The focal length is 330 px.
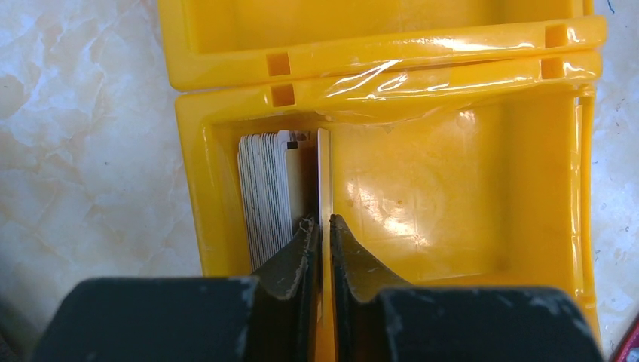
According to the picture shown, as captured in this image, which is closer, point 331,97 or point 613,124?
point 331,97

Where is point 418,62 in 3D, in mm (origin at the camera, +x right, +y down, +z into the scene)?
(35, -45, 123)

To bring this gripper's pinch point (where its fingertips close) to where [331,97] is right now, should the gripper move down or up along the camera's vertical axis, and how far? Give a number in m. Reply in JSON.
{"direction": "up", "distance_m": 0.051}

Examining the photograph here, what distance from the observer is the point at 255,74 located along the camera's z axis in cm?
12.4

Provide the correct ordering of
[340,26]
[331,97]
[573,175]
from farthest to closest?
[340,26] > [573,175] > [331,97]

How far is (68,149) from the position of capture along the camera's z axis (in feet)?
0.585

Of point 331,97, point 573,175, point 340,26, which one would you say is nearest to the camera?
point 331,97

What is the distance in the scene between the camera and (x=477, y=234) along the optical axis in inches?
7.56

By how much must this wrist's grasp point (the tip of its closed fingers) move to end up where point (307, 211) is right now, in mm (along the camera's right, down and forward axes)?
(-8, -5, 0)

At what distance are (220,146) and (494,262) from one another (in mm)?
170

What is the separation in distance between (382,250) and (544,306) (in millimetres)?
163

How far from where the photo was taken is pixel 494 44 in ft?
0.401

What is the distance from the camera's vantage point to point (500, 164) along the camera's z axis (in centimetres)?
18.7

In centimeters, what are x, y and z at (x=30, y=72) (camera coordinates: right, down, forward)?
(-15.7, -5.8, 17.2)

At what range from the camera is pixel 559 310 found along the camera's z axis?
0.102 feet

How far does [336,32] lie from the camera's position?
17.4 centimetres

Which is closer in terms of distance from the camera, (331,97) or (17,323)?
(331,97)

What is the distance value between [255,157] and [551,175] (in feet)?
0.473

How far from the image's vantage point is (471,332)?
0.030 meters

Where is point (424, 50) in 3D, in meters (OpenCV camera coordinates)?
(0.037, -0.049, 0.122)

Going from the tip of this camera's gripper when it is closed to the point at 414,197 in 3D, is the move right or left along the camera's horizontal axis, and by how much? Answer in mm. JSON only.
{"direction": "right", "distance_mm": 51}

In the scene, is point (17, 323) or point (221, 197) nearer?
point (221, 197)

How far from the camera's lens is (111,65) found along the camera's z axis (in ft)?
0.569

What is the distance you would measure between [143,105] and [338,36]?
4.44 inches

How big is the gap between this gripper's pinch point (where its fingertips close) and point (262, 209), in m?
0.029

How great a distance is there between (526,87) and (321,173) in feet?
0.297
